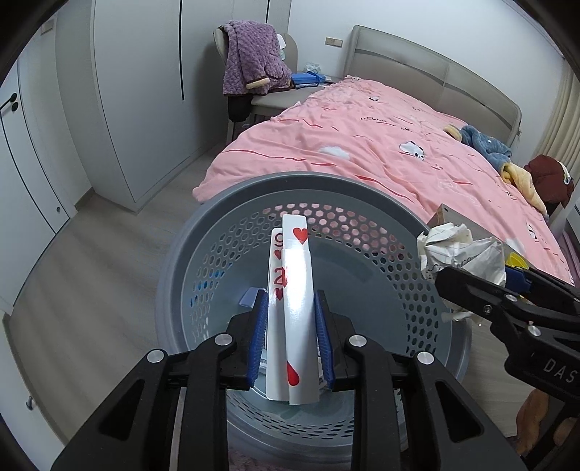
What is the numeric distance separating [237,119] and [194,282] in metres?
1.17

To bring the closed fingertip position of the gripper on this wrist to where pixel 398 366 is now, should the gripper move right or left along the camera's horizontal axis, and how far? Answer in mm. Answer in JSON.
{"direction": "right", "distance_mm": 40}

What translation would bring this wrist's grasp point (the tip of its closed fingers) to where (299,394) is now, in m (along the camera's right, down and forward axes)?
(0.005, 0.041, -0.033)

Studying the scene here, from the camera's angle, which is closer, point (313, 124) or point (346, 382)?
point (346, 382)

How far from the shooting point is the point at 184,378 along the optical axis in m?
0.06

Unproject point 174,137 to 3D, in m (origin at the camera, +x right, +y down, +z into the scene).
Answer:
(-0.679, -0.638, 1.051)

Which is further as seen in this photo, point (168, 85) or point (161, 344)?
point (168, 85)

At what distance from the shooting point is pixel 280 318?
118 mm

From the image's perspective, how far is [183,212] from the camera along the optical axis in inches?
41.53

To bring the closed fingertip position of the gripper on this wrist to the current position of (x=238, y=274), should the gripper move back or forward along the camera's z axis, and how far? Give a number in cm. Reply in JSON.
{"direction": "forward", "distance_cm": 12.9}

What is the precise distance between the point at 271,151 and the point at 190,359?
507 mm

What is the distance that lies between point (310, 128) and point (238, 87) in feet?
2.22

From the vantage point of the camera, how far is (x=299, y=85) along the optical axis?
4.004 ft

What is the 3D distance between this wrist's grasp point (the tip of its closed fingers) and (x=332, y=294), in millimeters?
232

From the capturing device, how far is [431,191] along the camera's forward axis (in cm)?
44.0

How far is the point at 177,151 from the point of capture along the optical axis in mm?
1134

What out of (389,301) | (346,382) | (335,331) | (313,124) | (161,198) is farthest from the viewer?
(161,198)

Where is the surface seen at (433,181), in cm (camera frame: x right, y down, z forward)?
(36.2, -16.7, 46.6)

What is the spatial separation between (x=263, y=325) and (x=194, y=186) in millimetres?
1278

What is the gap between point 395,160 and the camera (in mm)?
502

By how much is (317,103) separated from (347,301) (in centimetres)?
83.5

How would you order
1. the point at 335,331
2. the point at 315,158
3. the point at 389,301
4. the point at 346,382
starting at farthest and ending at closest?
the point at 315,158, the point at 389,301, the point at 335,331, the point at 346,382

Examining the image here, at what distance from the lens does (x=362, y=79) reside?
1422mm

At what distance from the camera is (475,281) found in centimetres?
8.4

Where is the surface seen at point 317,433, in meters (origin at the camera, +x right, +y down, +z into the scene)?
(0.019, 0.140, 0.123)

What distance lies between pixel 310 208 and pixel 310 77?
1.55 m

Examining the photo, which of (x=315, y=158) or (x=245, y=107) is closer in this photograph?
(x=315, y=158)
